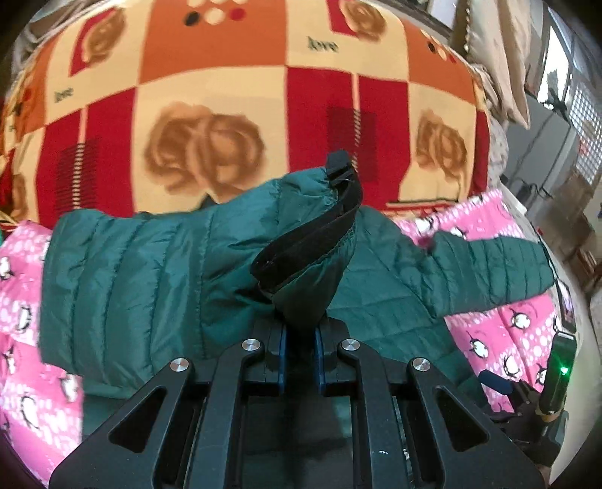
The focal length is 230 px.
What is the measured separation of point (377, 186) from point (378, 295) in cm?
22.5

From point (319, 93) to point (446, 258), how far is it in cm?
34.3

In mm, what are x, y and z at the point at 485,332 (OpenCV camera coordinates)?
(327, 150, 285)

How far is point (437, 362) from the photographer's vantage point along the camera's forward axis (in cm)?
21.7

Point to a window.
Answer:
(580,93)

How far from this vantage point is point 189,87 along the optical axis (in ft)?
0.90

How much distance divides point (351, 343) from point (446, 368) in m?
0.24

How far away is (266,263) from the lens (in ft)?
0.27

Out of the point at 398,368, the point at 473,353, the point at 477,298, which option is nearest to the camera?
the point at 398,368

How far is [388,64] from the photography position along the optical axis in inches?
12.98

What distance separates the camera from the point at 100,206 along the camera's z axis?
0.29 m

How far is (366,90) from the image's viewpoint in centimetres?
34.9

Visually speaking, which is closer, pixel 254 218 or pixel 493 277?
pixel 254 218

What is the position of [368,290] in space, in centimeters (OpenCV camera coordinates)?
(9.1, 5.6, 28.9)

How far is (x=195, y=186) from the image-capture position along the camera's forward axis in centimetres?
32.9

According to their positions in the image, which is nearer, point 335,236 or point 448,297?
point 335,236

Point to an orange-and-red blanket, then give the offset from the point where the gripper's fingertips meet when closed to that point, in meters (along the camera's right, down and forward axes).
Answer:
(225, 90), offset (-0.113, -0.280, 0.162)

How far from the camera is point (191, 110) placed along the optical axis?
29.0cm

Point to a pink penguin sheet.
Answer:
(500, 338)

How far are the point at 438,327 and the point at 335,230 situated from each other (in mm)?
278

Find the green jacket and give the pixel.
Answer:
[123, 270]
